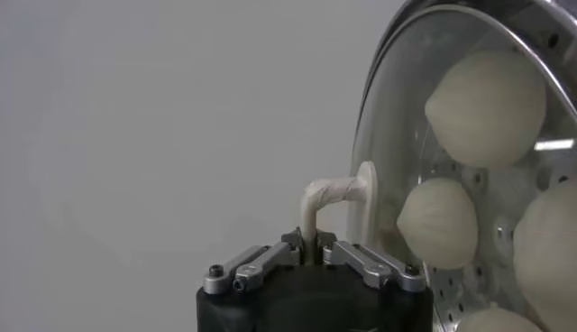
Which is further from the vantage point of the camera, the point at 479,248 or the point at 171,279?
the point at 171,279

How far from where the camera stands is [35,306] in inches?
17.93

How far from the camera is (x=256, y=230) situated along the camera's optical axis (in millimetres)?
491

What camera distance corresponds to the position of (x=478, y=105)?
0.176 metres

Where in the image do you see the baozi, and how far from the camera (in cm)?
(487, 107), 17.3 cm

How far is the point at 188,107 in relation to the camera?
48.7 centimetres

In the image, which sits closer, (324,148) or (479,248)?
(479,248)

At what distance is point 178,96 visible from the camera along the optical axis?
48.7 centimetres

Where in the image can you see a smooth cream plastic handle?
(336, 195)

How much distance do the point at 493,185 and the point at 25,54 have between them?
0.666m

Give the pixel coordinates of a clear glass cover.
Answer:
[397, 135]

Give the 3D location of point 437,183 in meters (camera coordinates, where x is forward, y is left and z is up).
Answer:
(0.257, -0.129, -0.014)

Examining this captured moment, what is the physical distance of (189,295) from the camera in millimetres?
479

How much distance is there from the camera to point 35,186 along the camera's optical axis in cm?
46.7

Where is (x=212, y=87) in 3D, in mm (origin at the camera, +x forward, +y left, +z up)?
(490, 128, 132)

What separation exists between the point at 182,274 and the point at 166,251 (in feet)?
0.151

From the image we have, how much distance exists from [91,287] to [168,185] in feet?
0.650

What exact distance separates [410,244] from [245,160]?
305 millimetres

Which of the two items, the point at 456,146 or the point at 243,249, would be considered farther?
the point at 243,249

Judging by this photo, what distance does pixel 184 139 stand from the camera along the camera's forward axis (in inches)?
19.13
